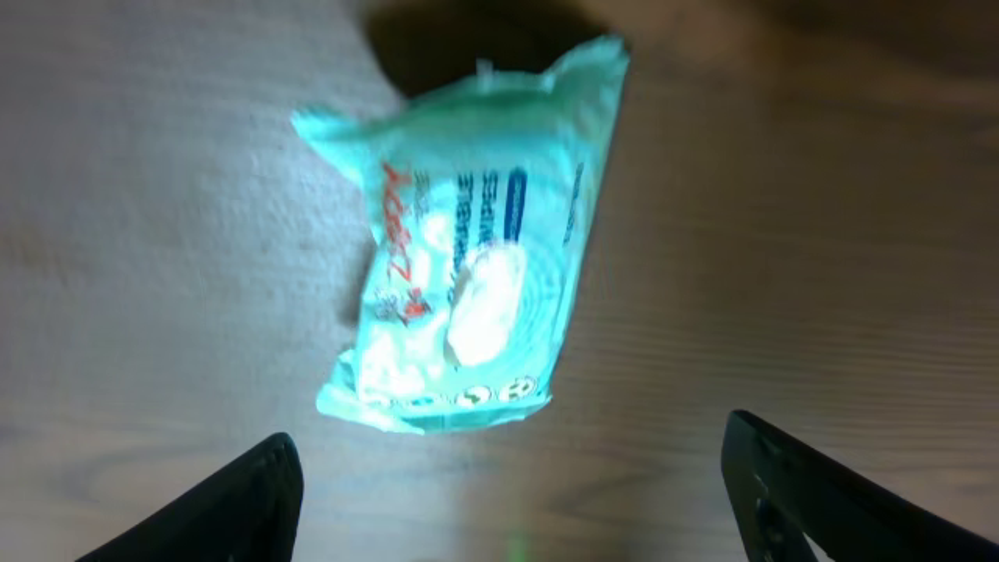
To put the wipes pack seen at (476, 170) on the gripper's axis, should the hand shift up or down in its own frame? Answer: Up.
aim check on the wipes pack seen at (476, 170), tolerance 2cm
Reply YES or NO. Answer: NO.
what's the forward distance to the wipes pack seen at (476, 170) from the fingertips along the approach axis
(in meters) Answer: Roughly 0.039m.
